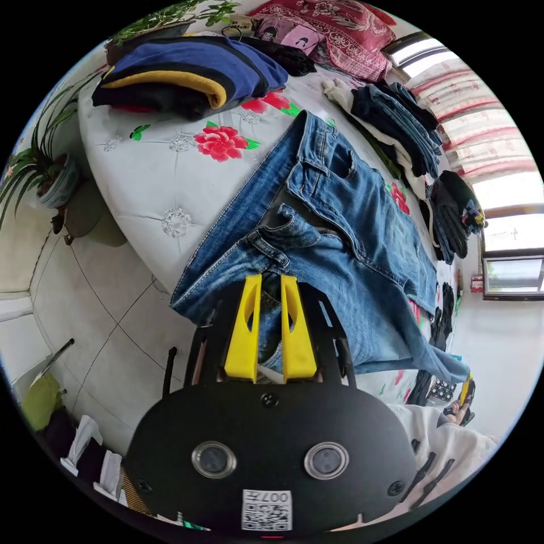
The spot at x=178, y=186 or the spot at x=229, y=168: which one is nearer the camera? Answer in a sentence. The nearer one is the spot at x=178, y=186.
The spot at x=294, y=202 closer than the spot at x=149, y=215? No.
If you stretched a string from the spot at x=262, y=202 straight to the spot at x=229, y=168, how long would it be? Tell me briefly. Estimated: 7.4 cm.
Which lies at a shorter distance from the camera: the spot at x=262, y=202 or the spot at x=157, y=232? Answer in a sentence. That would be the spot at x=157, y=232.
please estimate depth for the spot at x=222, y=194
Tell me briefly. Close to 19.1 cm.
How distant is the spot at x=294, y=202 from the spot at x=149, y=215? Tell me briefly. Roughly 20.0 cm in a straight line.
